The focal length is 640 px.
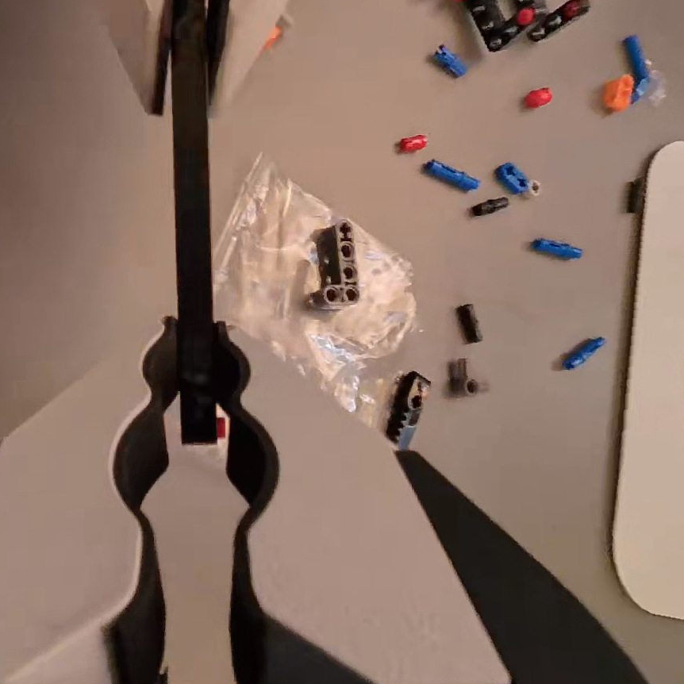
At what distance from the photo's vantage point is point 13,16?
195 mm

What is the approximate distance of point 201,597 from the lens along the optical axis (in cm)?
20.1

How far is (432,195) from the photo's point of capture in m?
0.282

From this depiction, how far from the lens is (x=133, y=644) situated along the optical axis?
0.065 meters

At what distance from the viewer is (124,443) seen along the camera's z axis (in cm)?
8.9

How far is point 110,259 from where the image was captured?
0.660 feet

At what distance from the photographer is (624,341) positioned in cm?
33.3
